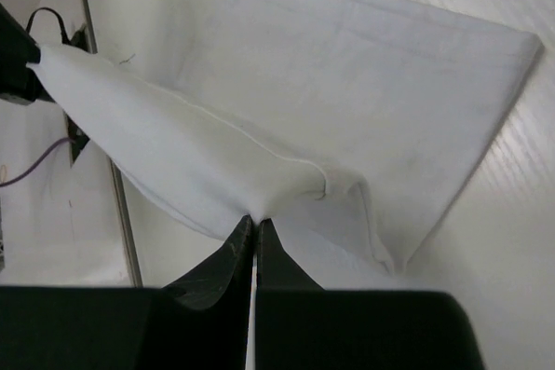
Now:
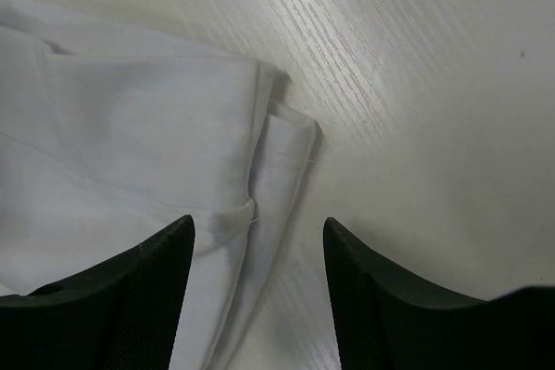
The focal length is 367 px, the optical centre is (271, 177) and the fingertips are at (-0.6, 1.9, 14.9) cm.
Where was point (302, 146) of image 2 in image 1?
[529, 50]
